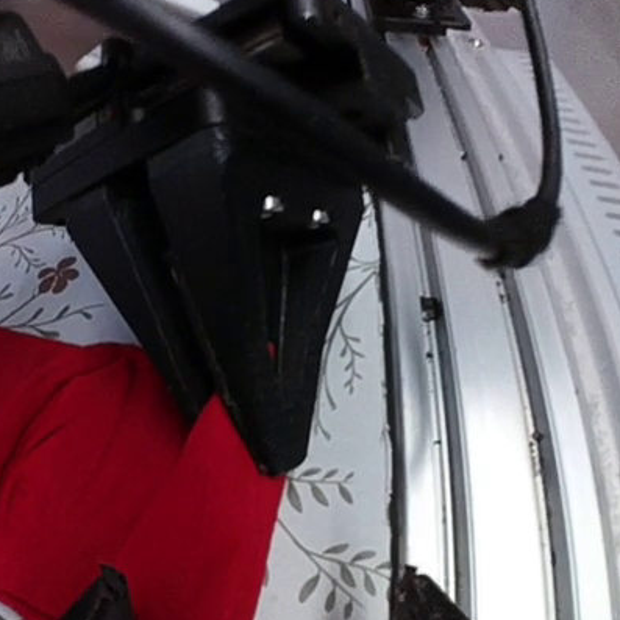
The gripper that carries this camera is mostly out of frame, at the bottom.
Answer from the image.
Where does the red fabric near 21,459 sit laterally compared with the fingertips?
7.1 centimeters to the left.
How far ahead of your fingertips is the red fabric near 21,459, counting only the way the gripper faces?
5.0 centimeters.
